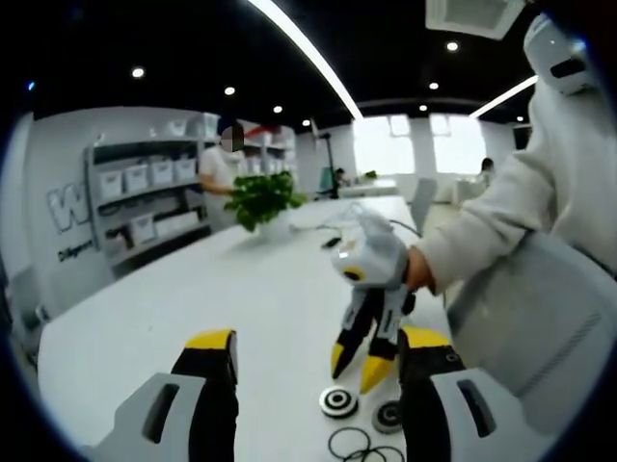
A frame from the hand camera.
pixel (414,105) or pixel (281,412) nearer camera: pixel (281,412)
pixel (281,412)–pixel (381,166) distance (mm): 5275
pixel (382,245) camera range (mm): 207
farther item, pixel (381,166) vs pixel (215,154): pixel (381,166)
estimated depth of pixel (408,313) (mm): 213
